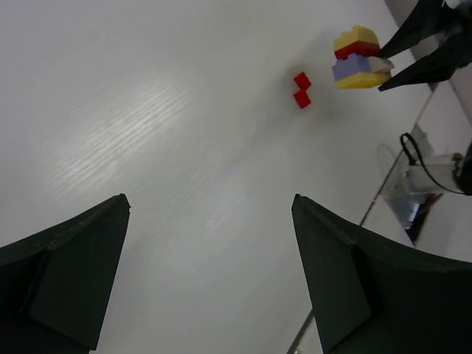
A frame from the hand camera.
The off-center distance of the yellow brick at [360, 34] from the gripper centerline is 17 cm to the right.
